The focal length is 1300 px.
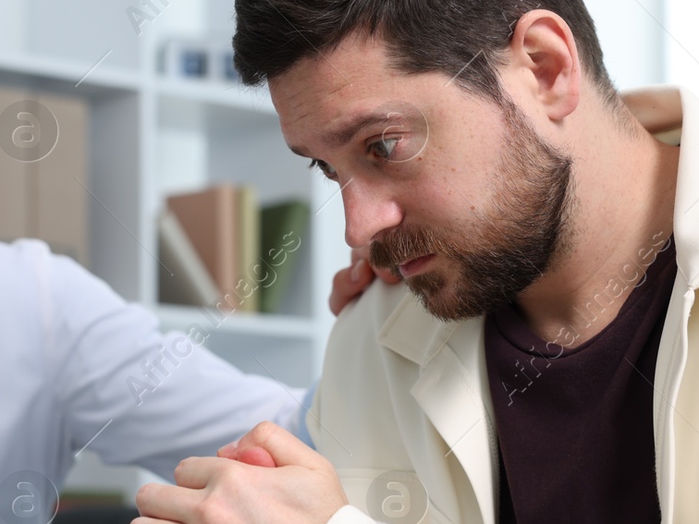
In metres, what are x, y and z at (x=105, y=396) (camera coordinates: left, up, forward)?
(0.29, -0.16, 1.52)

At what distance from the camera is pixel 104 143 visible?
9.74ft

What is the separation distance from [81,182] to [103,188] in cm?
10

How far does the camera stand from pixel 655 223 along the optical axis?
1.13 meters

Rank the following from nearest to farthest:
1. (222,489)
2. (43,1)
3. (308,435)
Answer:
1. (222,489)
2. (308,435)
3. (43,1)

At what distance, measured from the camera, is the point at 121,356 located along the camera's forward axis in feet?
4.99

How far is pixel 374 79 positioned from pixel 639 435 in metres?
0.35

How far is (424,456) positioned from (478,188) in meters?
0.26

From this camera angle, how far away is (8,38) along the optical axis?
303 cm

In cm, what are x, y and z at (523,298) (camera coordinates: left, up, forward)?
(-15, -3, 118)

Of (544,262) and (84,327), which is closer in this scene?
(544,262)

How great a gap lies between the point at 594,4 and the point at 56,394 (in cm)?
196

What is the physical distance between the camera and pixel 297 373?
3156 mm

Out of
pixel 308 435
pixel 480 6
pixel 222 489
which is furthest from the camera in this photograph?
pixel 308 435

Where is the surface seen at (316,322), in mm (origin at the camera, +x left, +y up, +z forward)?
(80, -148, 3136)

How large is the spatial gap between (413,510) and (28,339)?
0.60m

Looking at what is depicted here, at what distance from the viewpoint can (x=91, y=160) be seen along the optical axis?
299 cm

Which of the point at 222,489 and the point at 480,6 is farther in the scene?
the point at 480,6

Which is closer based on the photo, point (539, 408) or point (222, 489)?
point (222, 489)

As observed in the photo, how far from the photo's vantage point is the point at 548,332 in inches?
45.5

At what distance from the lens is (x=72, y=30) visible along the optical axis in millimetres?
3007

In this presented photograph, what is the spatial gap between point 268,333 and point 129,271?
0.40 m

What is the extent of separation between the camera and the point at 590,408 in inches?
42.7
